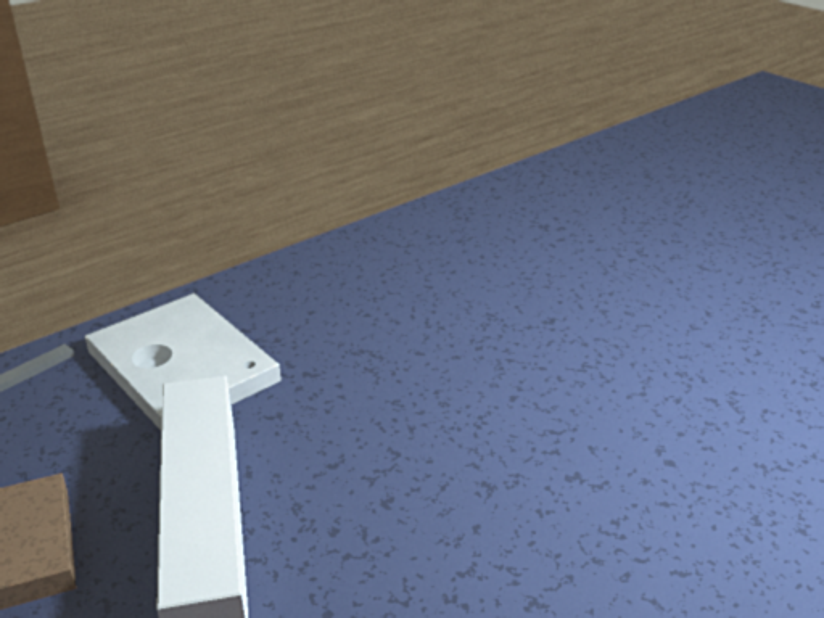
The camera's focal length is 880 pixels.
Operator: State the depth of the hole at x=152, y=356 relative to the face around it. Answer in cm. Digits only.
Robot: 1.0
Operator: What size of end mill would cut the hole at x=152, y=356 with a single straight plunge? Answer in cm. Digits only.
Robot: 2.4
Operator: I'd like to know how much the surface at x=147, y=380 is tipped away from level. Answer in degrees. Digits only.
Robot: 0
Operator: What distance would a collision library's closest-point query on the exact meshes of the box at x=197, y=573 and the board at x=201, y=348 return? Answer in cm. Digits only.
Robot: 0.4
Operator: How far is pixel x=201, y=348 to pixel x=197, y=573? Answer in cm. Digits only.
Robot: 19.5
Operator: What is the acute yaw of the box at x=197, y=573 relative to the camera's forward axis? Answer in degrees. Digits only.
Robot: 12
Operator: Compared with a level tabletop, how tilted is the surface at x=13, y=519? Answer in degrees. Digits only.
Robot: 0
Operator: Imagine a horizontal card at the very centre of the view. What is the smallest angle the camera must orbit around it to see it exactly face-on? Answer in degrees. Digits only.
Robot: 56
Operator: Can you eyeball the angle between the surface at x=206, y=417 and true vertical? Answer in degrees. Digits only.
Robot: 90
